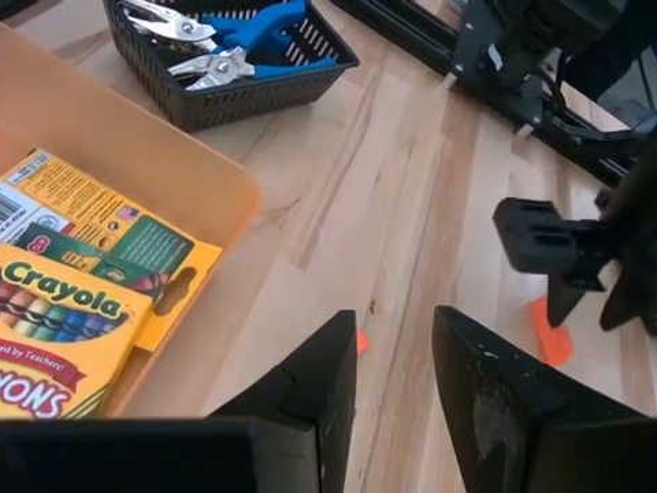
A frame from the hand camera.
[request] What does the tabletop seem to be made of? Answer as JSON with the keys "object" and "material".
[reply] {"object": "tabletop", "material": "wood"}
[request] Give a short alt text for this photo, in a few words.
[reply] Gripper above a table with crayons and tools
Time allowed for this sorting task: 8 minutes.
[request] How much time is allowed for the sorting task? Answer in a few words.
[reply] 8 minutes
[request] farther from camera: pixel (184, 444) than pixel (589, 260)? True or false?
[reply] false
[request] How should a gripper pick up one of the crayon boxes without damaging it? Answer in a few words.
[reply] Grip its sides gently, without crushing it
